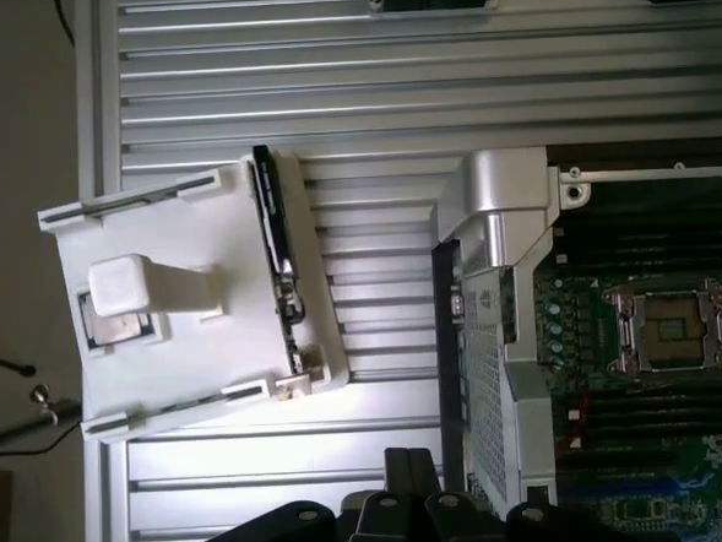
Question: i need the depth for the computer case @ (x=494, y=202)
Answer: ~22.7 cm.

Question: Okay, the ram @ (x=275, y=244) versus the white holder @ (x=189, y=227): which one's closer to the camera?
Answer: The ram.

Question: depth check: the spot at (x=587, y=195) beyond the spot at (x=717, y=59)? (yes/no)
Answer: No.

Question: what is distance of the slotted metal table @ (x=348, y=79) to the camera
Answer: ~41.1 cm.

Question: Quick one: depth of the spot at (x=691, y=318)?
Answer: ~36.5 cm.

